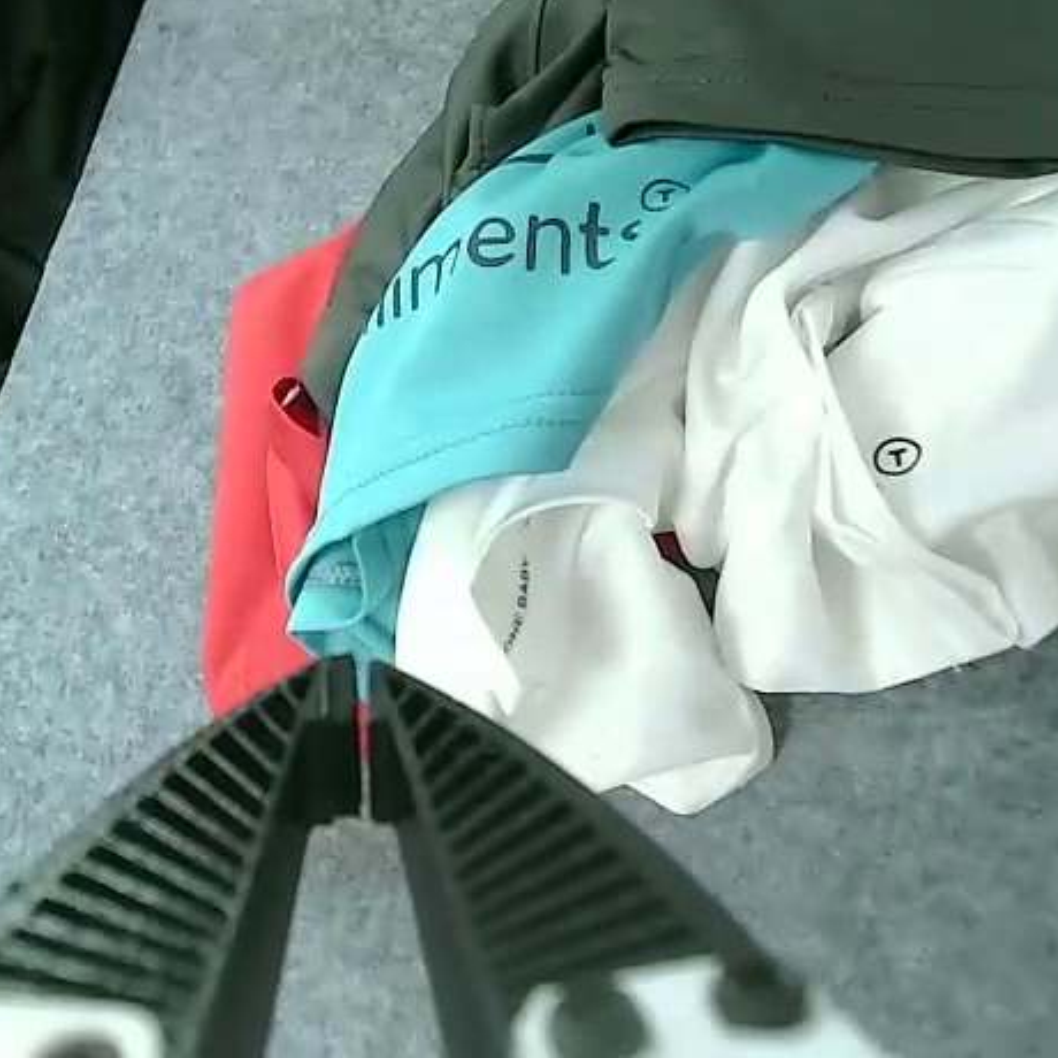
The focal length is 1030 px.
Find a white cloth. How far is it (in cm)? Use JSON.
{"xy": [951, 332], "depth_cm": 24.9}
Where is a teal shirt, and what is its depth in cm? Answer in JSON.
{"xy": [504, 332], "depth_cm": 23.5}
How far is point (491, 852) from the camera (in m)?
0.096
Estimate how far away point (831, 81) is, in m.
0.237
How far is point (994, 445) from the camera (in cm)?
24.5
